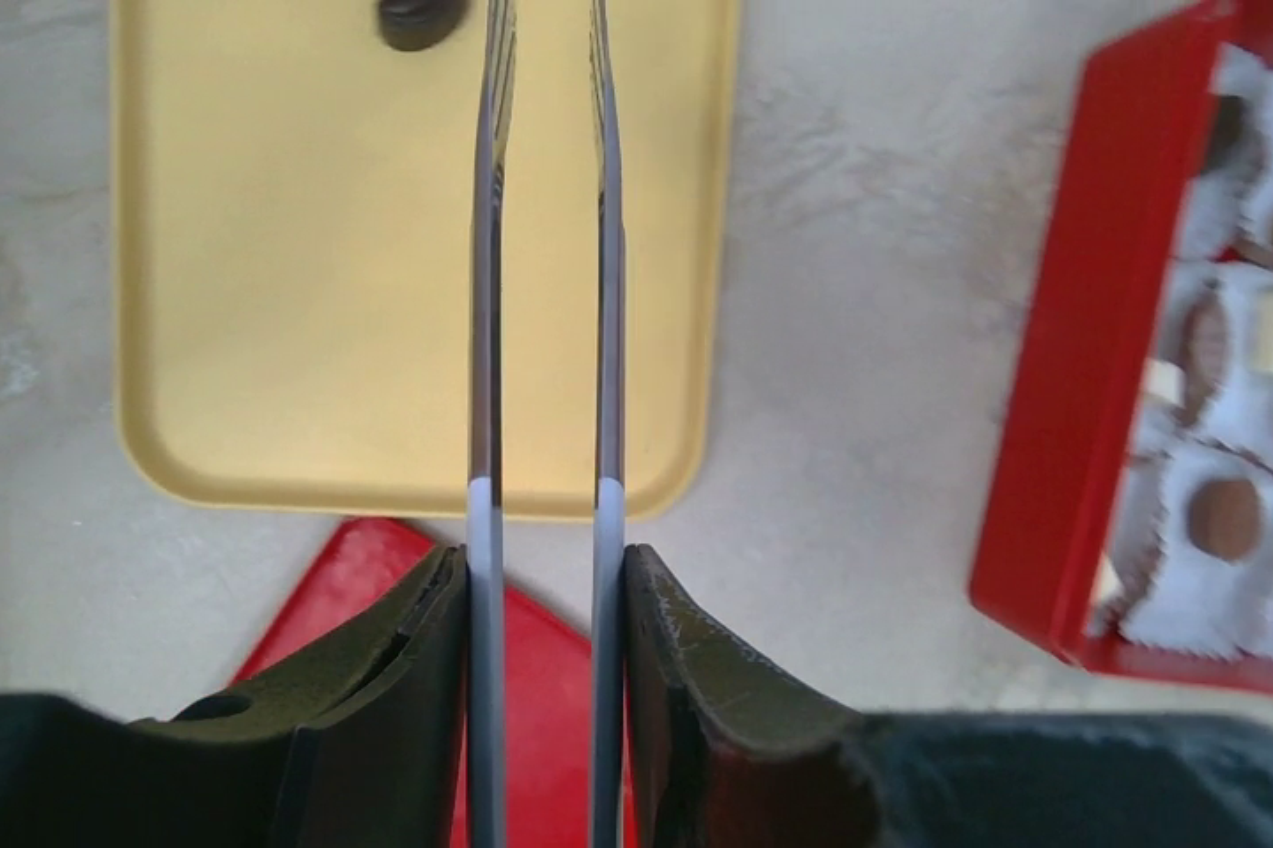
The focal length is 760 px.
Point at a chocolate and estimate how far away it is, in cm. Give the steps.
Pixel: (1226, 521)
Endpoints: (1225, 480), (1225, 560)
Size in the image = 560 - 480 = 80 px
Actual size ≈ 3.5 cm
Depth = focal length × actual size / size in the image = 760 × 3.5 / 80 = 33.2 cm
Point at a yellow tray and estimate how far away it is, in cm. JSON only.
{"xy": [293, 131], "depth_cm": 28.1}
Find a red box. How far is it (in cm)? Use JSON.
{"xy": [1142, 119], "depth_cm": 27.4}
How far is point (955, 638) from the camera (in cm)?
34.0
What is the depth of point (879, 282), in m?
0.31
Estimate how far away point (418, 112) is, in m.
0.28
